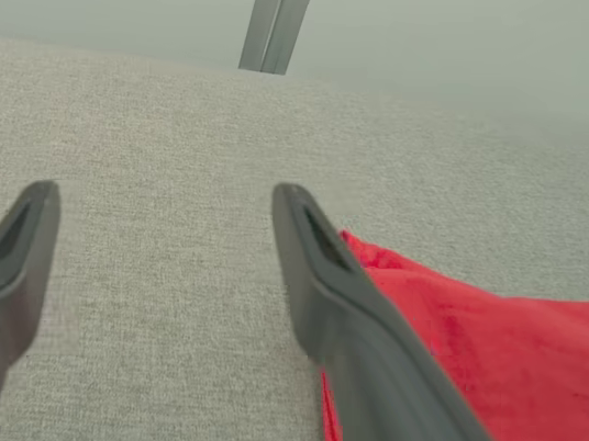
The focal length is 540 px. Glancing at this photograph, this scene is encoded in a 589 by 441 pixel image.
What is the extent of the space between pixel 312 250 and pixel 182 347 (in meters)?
0.156

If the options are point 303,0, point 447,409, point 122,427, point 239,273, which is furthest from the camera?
point 303,0

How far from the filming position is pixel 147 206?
0.284 meters

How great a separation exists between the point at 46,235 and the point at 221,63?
739mm

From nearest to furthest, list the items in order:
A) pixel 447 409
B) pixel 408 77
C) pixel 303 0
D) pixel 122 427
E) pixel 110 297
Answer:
pixel 447 409 → pixel 122 427 → pixel 110 297 → pixel 303 0 → pixel 408 77

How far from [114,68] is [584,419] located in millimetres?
364

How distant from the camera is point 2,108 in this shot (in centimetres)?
31.6

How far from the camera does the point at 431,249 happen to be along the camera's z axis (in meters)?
0.333

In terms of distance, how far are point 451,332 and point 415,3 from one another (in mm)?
667

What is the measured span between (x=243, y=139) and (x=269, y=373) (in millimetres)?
179

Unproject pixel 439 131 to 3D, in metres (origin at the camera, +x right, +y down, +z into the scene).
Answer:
(0.114, -0.074, 0.474)

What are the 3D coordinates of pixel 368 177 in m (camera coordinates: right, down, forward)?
(0.046, -0.029, 0.373)

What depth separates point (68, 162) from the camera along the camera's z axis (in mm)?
292

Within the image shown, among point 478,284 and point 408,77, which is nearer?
point 478,284

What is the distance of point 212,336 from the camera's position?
9.40 inches

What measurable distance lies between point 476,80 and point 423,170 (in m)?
0.558

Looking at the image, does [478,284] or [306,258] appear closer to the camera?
[306,258]

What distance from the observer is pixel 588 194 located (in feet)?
1.469

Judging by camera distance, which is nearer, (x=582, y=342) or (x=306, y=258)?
(x=306, y=258)

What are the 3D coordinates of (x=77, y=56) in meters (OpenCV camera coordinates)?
(-0.181, -0.140, 0.420)

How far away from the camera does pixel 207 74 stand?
45.7cm

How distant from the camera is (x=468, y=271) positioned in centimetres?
32.9

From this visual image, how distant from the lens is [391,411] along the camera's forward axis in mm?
70
